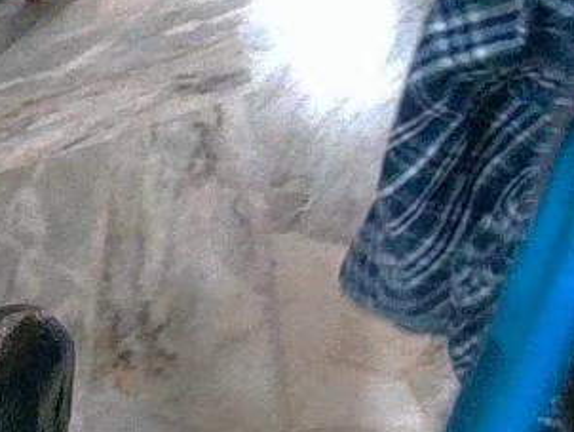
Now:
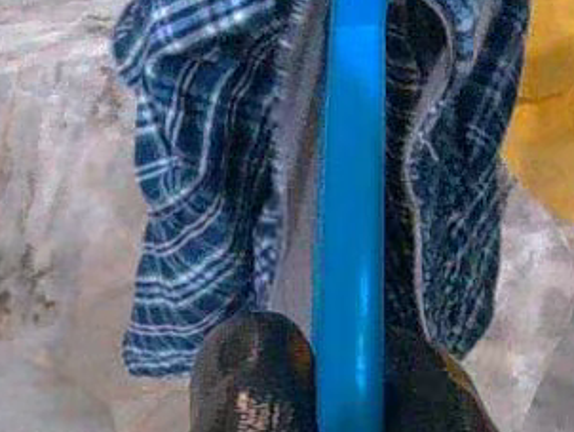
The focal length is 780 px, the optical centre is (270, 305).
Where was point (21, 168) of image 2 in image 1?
[130, 229]
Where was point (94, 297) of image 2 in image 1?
[212, 346]
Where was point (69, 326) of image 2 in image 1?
[191, 377]
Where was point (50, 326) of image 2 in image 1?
[173, 378]
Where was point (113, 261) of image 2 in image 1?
[226, 309]
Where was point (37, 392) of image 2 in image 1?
out of view
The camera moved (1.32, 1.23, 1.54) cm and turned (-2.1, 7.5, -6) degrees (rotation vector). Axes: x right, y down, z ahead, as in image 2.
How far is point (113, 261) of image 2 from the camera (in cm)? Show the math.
Same point in image 1: (226, 309)
Lens distortion: small
Without the rotation = (226, 309) rotated by (2.1, -7.5, 6) degrees = (124, 270)
Disparity in x = 124 - 113 = 11 px
Pixels from centre = 124 - 270 = -146 px
Depth = (focal length * move right - pixels from centre * move ahead) / disparity = (780 * 1.32 - (-146) * 1.54) / 11 = (1029.6 - (-224.84)) / 11 = 1254.44 / 11 = 114.0 cm
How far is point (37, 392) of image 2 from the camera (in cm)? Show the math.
Same point in image 1: out of view, so can't triangulate
Depth: about 98.8 cm
